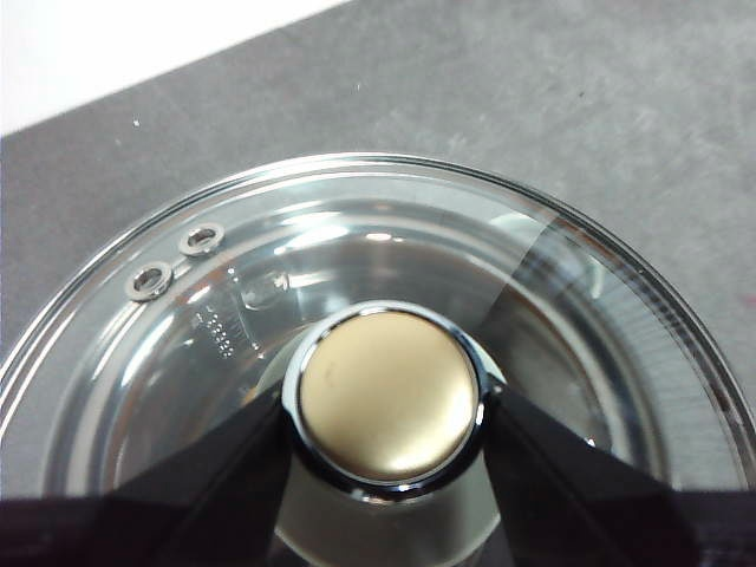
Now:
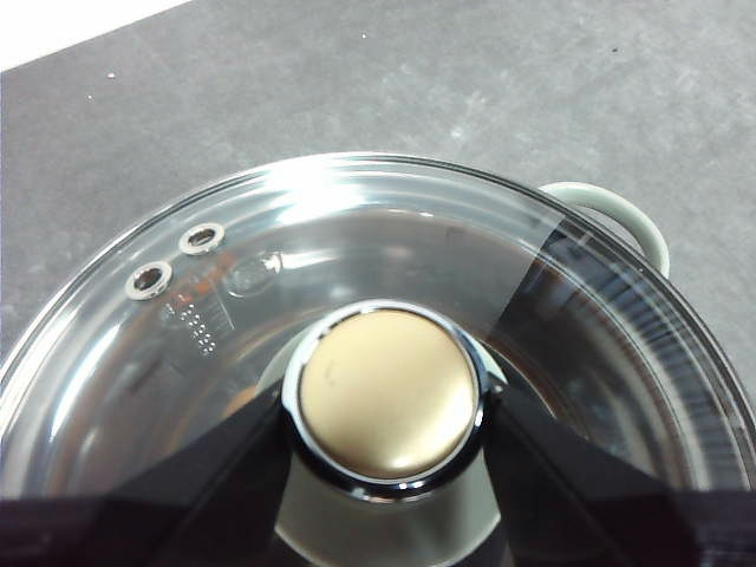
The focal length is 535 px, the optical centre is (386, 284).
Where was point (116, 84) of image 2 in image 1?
[141, 130]
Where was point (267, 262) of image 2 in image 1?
[276, 281]
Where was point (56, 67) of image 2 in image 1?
[87, 116]
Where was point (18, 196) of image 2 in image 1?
[56, 229]
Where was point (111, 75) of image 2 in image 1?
[137, 122]
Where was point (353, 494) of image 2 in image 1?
moved
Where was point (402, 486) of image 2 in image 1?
moved
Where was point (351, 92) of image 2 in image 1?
[347, 135]
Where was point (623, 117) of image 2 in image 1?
[587, 153]
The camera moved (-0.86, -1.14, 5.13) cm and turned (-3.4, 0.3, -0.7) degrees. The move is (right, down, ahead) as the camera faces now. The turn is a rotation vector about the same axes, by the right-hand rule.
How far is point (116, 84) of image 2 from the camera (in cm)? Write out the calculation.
In image 1: (141, 130)
Lens distortion: small
With the camera's turn undone = (141, 130) rotated by (3.4, -0.3, 0.7) degrees = (135, 91)
Disparity in x = 135 - 116 = 19 px
Pixels from centre = 135 - 386 = -251 px
Depth = (focal length · move right - pixels from centre · move ahead) / disparity = (535 · (-0.86) - (-251) · 5.13) / 19 = (-460.1 - (-1287.63)) / 19 = 827.53 / 19 = 43.6 cm
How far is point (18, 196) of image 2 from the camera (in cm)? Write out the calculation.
In image 1: (56, 229)
Lens distortion: small
With the camera's turn undone = (56, 229) rotated by (3.4, -0.3, 0.7) degrees = (50, 192)
Disparity in x = 50 - 18 = 32 px
Pixels from centre = 50 - 386 = -336 px
Depth = (focal length · move right - pixels from centre · move ahead) / disparity = (535 · (-0.86) - (-336) · 5.13) / 32 = (-460.1 - (-1723.68)) / 32 = 1263.58 / 32 = 39.5 cm
